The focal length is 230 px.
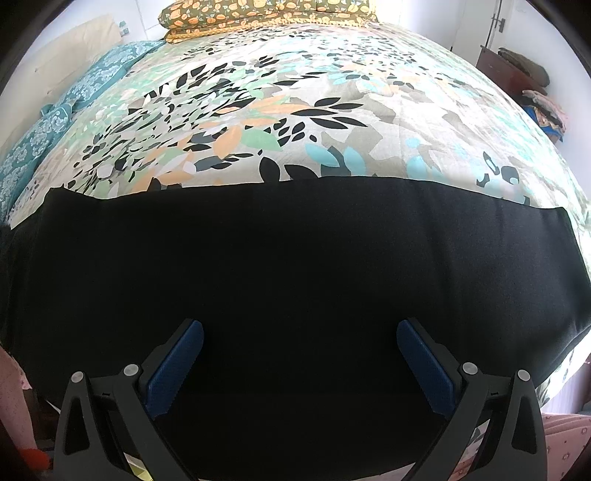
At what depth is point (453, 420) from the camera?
39 mm

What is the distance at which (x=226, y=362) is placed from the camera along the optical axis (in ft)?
0.336

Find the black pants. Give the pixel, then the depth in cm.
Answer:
(296, 266), 11.9 cm

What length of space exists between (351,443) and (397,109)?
0.309m

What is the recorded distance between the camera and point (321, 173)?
0.522ft

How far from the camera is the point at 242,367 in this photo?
0.101 meters

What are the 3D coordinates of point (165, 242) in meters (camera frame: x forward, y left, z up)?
(0.129, 0.086, 0.008)

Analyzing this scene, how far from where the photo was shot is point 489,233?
11.7cm

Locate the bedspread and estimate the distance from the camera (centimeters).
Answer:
(332, 111), 20.8 centimeters

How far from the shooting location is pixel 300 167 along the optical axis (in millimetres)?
163

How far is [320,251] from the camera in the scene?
0.121m

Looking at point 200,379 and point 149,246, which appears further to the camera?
point 149,246

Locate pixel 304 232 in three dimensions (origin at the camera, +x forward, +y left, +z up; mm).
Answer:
(125, -3, 12)

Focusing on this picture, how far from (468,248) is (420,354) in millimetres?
80

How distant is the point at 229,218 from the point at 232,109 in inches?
7.22

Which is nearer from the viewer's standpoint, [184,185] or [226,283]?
[226,283]

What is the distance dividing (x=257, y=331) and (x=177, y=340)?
4.0cm

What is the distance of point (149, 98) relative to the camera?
305 mm

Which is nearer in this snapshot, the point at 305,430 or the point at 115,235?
the point at 305,430
